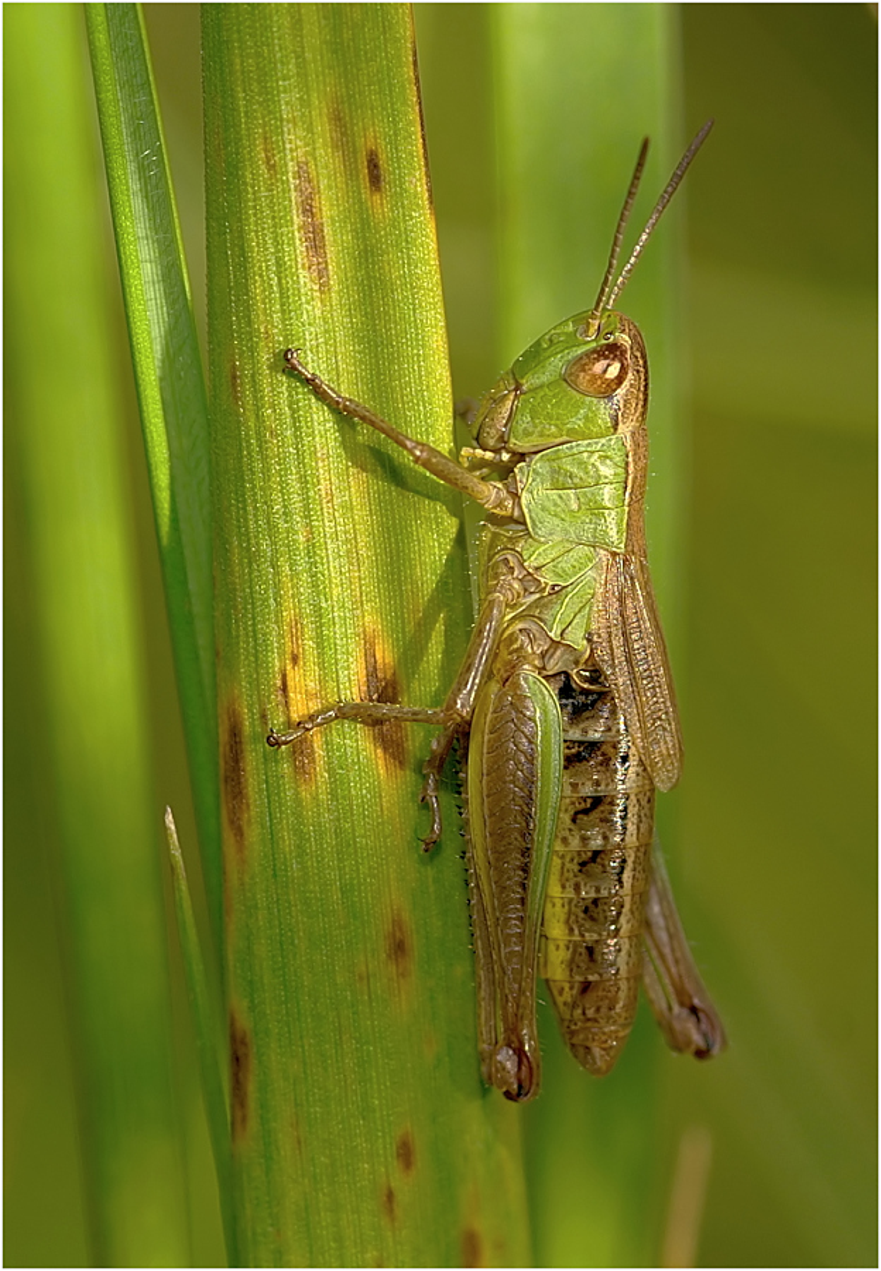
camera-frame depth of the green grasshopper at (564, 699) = 33 mm
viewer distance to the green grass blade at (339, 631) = 27 mm
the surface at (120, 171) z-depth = 25 mm
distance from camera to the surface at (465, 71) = 42 mm
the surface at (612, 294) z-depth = 31 mm
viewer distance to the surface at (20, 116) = 26 mm
